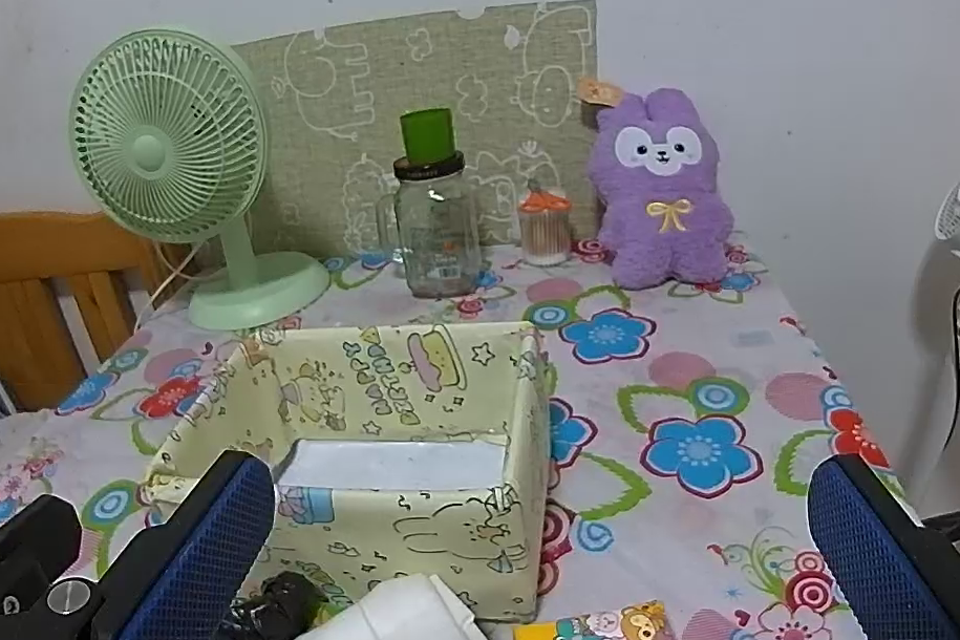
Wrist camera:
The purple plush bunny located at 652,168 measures 11.9 cm across.
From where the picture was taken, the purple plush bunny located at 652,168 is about 63.9 cm away.
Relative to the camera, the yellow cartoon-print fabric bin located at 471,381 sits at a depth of 40.6 cm.
